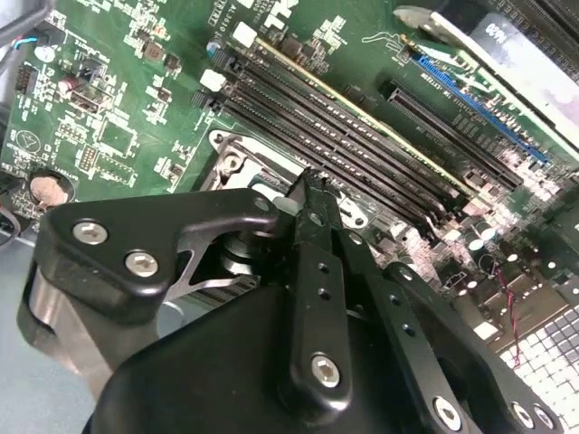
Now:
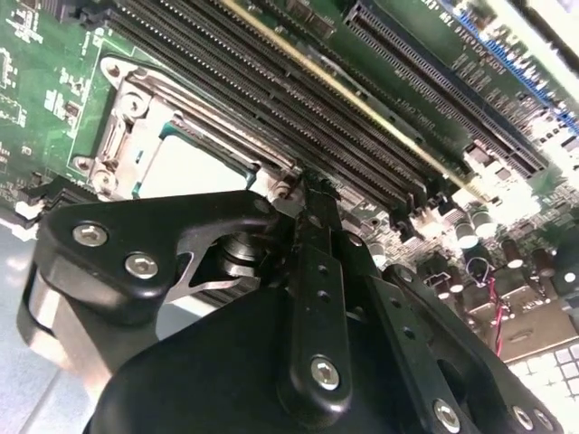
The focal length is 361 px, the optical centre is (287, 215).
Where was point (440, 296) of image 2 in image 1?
[459, 292]
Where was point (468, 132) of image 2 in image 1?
[467, 164]
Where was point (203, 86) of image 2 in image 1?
[285, 146]
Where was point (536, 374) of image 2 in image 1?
[545, 340]
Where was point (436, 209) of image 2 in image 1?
[453, 220]
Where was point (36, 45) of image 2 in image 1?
[160, 126]
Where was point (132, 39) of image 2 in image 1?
[237, 117]
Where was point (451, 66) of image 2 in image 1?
[453, 122]
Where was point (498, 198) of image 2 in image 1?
[492, 210]
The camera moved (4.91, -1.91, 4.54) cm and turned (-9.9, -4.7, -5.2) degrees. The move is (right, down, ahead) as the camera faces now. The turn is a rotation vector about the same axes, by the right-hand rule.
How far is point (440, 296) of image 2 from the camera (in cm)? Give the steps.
In image 1: (459, 292)
Lens distortion: small
With the camera's turn undone = (459, 292) rotated by (9.9, 4.7, 5.2) degrees = (487, 247)
Disparity in y = 247 - 296 = -49 px
Pixels from centre = 247 - 215 = 32 px
Depth = (focal length × move down - pixels from centre × move ahead) / disparity = (361 × (-1.91) - 32 × 4.54) / (-49) = (-689.51 - 145.28) / (-49) = -834.79 / (-49) = 17.0 cm
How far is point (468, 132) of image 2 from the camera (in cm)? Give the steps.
In image 1: (467, 164)
Lens distortion: small
With the camera's turn undone = (467, 164) rotated by (9.9, 4.7, 5.2) degrees = (521, 114)
Disparity in x = 521 - 468 = 53 px
Pixels from centre = 521 - 287 = 234 px
Depth = (focal length × move right - pixels from centre × move ahead) / disparity = (361 × 4.91 - 234 × 4.54) / 53 = (1772.51 - 1062.36) / 53 = 710.15 / 53 = 13.4 cm
